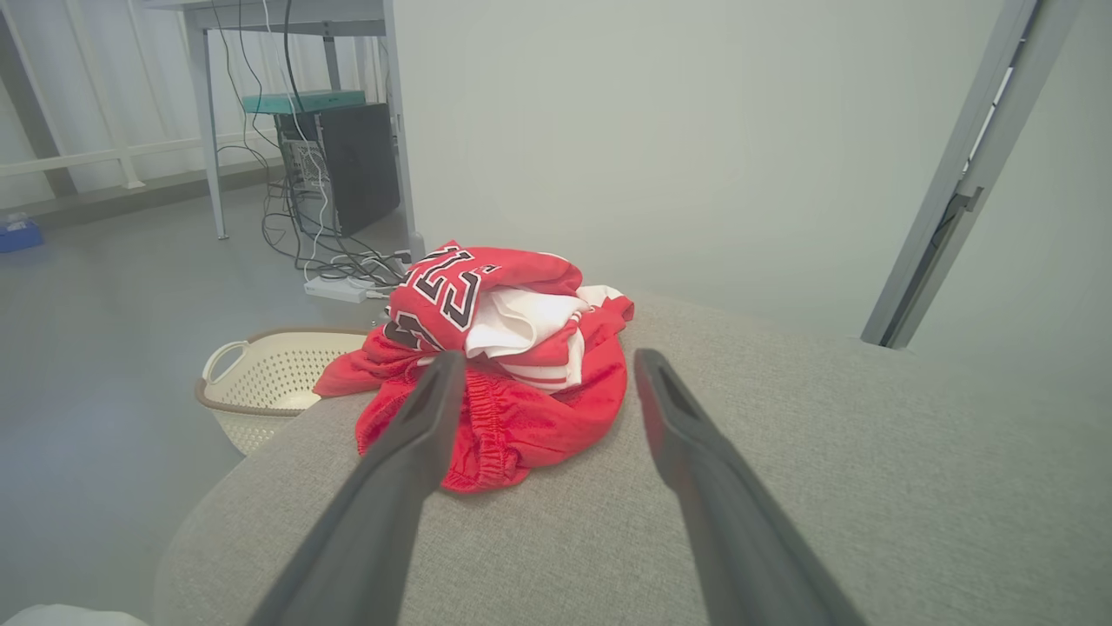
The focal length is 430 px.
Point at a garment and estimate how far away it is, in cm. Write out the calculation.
Pixel: (496, 303)
Opposite edges: (394, 291), (581, 450)
Apparent size = √((581 - 394)² + (450 - 291)²) = 245 px
True size ≈ 16.4 cm
Depth = focal length · true size / apparent size = 430 · 16.4 / 245 = 28.8 cm
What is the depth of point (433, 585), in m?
0.218
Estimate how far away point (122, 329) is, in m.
1.063
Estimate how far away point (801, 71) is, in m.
0.583
